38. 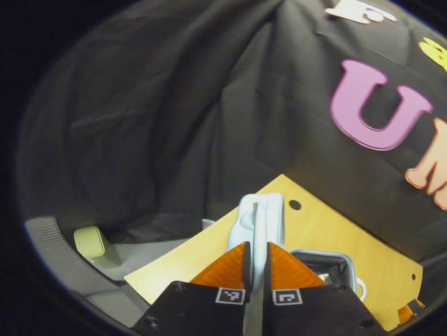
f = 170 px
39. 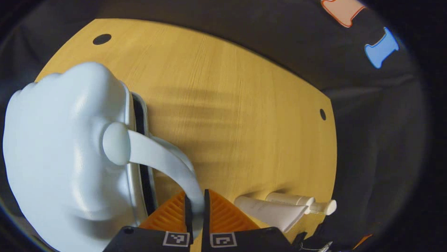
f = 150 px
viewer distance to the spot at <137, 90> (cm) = 21.1
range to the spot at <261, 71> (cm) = 35.8
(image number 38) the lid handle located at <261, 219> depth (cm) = 14.9
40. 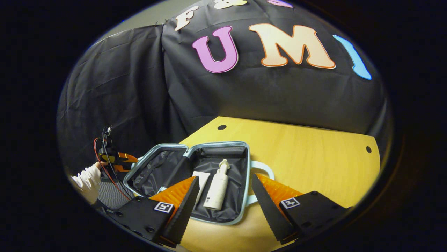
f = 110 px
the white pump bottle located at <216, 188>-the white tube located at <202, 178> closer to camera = white pump bottle
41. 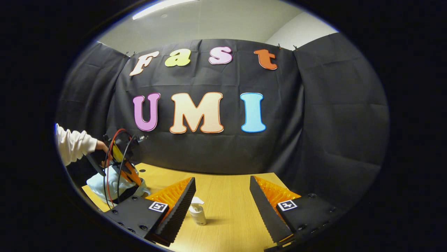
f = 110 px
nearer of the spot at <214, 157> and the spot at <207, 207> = spot at <207, 207>
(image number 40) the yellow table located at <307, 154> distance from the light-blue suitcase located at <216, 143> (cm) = 38.0
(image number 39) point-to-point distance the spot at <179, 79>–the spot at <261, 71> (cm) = 21.9
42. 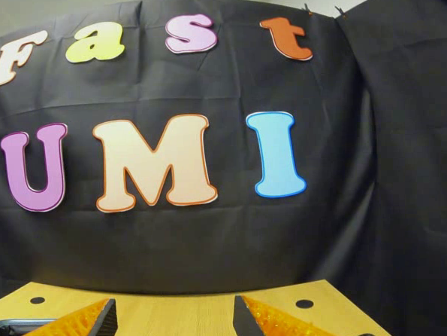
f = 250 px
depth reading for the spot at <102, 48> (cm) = 90.8
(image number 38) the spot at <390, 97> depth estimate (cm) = 26.8
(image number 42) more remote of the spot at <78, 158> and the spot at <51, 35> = spot at <51, 35>
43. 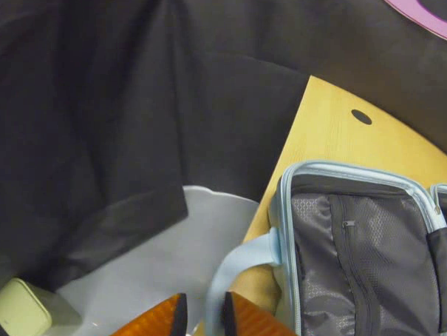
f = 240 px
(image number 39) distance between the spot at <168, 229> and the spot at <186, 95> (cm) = 22.6
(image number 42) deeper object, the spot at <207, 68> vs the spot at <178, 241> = spot at <207, 68>
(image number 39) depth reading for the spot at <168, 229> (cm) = 7.3
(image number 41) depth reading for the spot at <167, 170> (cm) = 82.5
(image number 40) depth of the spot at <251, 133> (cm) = 60.2
